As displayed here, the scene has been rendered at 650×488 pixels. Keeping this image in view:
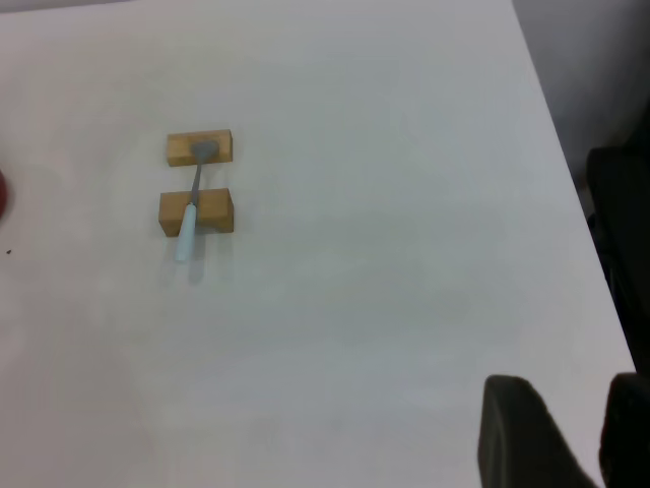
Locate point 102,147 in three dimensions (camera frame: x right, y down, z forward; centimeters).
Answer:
(-21.8, -10.2, 62.5)

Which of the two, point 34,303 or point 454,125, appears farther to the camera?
point 454,125

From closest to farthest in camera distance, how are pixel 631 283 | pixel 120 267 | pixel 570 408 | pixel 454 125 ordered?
pixel 570 408, pixel 120 267, pixel 454 125, pixel 631 283

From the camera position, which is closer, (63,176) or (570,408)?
(570,408)

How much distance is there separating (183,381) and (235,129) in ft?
0.875

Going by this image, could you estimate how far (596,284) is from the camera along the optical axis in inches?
21.28

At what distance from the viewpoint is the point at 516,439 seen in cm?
9.6

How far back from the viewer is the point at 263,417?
0.486 m

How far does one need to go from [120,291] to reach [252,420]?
0.167 meters

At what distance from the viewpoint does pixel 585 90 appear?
1001 millimetres

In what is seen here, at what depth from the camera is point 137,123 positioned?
64.0 centimetres

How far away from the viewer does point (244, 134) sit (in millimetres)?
631

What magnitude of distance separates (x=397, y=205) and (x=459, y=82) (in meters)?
0.174

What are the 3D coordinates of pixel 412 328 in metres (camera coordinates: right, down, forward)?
(0.079, 0.067, 0.521)

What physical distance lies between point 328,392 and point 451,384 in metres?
0.099

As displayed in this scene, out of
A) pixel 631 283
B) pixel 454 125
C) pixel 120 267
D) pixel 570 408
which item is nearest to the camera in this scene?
pixel 570 408

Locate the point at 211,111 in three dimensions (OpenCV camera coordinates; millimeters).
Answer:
(-113, -144, 647)

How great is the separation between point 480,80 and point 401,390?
35.4cm

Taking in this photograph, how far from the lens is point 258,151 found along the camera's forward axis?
24.37 inches

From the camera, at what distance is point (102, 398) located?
496mm

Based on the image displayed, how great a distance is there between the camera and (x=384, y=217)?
57.8 cm

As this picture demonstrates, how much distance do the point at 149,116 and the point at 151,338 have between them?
0.249 meters

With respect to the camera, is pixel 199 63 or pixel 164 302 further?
pixel 199 63
